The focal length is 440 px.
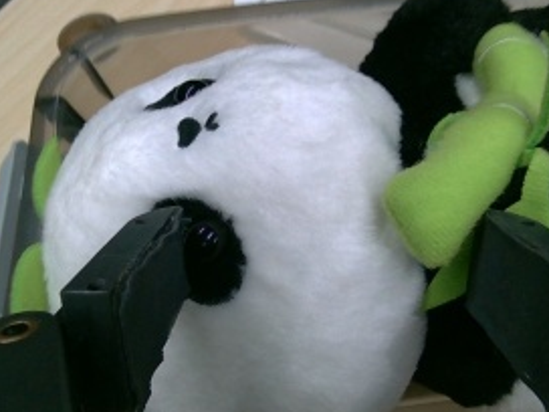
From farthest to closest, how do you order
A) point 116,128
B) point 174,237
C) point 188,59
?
point 188,59, point 116,128, point 174,237

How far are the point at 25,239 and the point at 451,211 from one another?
129 mm

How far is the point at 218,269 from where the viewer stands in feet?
0.30

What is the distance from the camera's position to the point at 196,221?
0.09m

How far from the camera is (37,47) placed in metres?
0.35

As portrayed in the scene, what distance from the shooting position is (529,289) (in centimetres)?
7.1

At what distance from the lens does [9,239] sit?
153 millimetres

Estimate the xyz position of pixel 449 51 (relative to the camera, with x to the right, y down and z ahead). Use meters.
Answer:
(0.049, -0.044, 0.123)

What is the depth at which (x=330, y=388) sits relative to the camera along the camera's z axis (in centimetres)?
9.9

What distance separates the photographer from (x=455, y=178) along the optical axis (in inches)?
3.24

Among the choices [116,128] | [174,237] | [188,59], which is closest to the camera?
[174,237]

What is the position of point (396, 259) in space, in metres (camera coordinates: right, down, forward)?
(0.027, 0.012, 0.094)

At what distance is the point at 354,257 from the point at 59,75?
0.13m

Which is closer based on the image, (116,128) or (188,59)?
(116,128)

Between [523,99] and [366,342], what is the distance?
67 mm

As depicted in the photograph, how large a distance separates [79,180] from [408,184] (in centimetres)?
7.9

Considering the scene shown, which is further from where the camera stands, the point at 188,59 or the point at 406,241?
the point at 188,59

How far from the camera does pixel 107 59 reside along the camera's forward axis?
17.1 cm

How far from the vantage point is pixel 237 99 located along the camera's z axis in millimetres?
97

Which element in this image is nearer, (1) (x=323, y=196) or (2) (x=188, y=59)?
(1) (x=323, y=196)

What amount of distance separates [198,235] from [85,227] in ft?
0.09

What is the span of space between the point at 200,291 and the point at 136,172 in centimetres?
3.2

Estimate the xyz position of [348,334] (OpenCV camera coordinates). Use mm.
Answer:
(16, 28, 96)
